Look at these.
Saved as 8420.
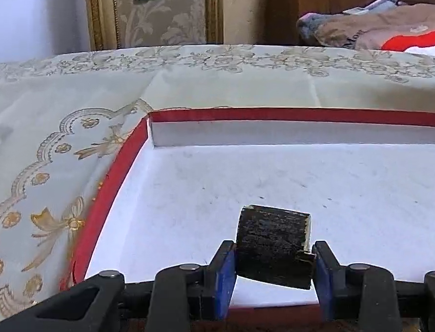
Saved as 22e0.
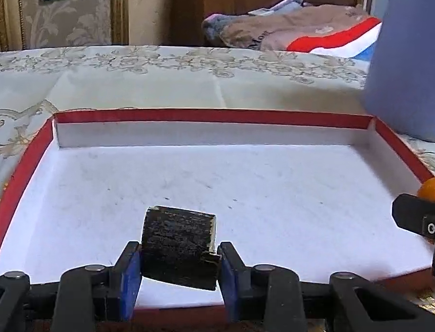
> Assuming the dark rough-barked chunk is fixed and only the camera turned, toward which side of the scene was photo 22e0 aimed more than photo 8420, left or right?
right
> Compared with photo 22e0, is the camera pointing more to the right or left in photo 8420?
left
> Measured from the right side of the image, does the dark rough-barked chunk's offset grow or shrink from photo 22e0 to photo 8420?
shrink
